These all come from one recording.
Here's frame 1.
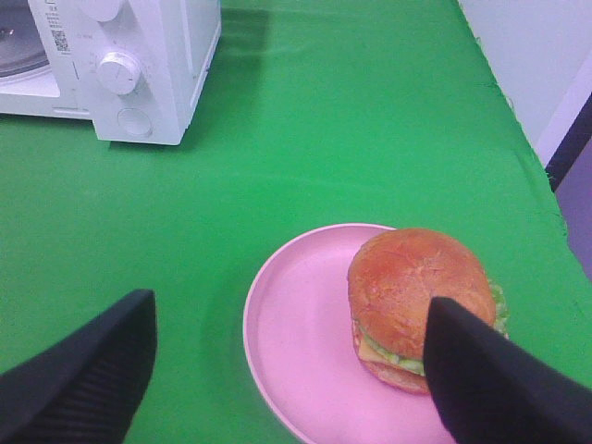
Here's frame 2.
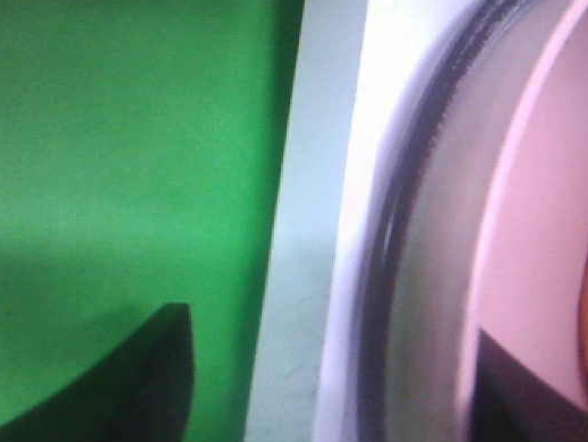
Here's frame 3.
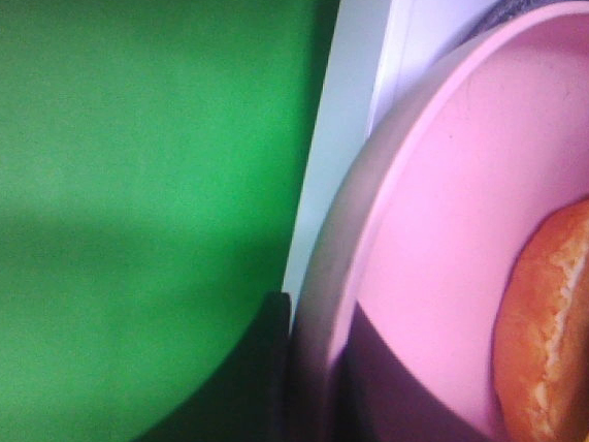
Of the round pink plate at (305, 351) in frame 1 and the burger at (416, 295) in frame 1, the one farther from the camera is the round pink plate.
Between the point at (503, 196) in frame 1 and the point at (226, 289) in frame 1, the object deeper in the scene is the point at (503, 196) in frame 1.
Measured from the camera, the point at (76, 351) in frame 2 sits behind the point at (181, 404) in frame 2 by 22 mm.
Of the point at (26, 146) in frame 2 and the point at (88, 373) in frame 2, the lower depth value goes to the point at (88, 373) in frame 2.
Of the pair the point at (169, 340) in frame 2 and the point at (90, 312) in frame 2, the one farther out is the point at (90, 312) in frame 2.
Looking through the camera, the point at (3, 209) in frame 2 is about 128 mm away.
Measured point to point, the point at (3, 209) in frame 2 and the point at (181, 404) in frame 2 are 59 mm apart.
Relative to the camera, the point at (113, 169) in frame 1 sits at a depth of 512 mm.
